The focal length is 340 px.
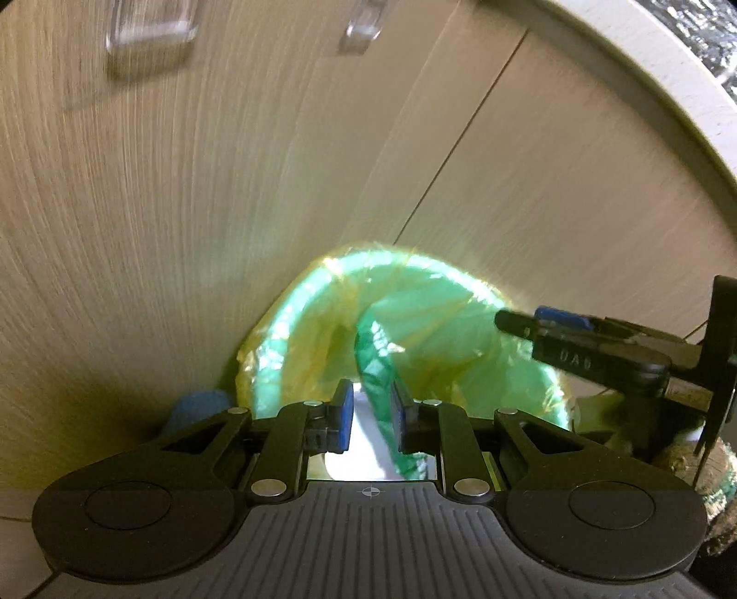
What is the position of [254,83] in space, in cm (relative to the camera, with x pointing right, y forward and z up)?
(-4.8, 11.6, 9.2)

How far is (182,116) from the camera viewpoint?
96 mm

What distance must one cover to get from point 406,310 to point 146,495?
0.36 m

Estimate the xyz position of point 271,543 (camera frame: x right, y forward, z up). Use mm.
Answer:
(-16, 45, -40)

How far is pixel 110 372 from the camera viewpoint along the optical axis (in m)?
0.14

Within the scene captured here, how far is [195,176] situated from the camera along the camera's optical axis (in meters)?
0.13

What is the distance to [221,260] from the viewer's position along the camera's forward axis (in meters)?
0.19

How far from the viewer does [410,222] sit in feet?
1.36

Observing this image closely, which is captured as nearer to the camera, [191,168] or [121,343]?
[191,168]

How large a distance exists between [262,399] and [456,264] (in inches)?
11.50

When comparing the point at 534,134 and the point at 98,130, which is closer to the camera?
the point at 98,130

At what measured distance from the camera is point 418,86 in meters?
0.27

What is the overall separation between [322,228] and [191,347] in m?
0.15

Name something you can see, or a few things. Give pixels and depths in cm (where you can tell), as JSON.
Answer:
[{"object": "green bag", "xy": [376, 368]}, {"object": "bin", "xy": [322, 353], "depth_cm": 33.4}]

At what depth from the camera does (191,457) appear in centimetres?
6.5

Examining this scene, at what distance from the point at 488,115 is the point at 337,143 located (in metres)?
0.17

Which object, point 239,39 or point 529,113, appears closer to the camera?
point 239,39

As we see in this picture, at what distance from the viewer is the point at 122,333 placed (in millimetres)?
137
